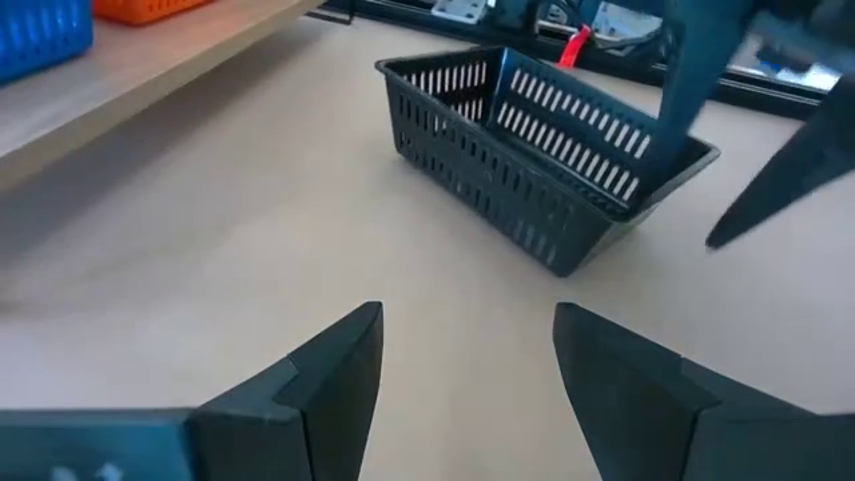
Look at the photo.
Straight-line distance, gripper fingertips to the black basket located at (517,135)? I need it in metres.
0.254
